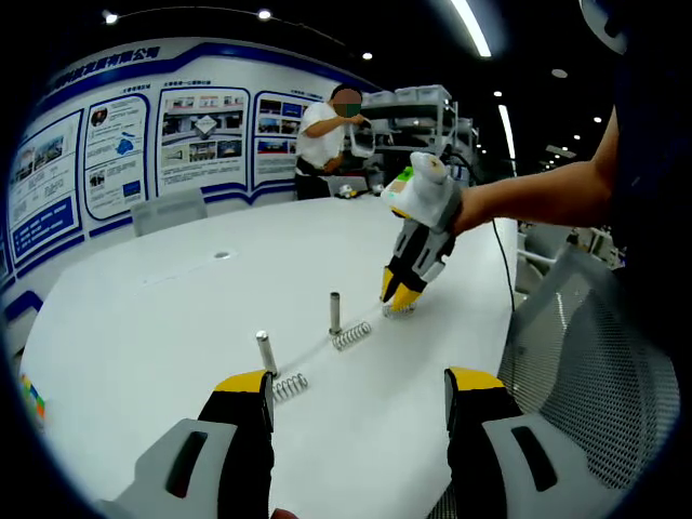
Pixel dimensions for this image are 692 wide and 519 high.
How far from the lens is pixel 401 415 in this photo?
0.584ft

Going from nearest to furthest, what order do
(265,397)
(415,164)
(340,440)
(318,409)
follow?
(265,397) → (340,440) → (318,409) → (415,164)

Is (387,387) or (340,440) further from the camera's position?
(387,387)

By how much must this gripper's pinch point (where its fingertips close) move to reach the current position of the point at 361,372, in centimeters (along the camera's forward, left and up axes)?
(11.4, -0.6, -5.7)

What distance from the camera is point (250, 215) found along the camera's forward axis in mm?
942

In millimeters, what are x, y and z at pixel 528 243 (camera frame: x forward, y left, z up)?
(1104, -1084, 136)

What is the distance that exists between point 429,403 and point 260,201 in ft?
8.516

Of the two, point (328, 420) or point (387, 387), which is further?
point (387, 387)

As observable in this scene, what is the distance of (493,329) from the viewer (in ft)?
0.962

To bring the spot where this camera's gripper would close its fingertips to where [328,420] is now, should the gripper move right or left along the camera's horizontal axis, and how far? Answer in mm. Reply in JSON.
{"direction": "left", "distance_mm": 26}

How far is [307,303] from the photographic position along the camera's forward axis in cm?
34.8

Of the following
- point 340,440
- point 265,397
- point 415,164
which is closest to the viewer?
point 265,397

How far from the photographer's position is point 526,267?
1.054 m

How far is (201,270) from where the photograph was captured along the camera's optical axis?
0.423 meters

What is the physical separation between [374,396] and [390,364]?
0.048 metres

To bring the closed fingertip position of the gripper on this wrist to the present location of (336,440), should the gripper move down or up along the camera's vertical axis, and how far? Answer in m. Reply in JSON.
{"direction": "down", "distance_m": 0.091}

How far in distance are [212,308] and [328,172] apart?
1497 millimetres

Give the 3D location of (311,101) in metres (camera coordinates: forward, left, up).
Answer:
(2.284, 0.507, 2.054)

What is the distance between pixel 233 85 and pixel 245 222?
1.894 m

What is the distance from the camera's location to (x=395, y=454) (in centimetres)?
14.0

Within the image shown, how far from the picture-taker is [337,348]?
0.262 m

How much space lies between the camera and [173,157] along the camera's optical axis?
55.06 inches

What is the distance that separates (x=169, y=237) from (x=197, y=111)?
5.470ft

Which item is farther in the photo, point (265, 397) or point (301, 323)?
point (301, 323)

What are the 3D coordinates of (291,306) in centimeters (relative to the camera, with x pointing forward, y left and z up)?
(33.7, 9.3, -6.2)

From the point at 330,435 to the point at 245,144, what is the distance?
2.510m

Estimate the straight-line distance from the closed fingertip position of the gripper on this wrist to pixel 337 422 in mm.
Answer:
101
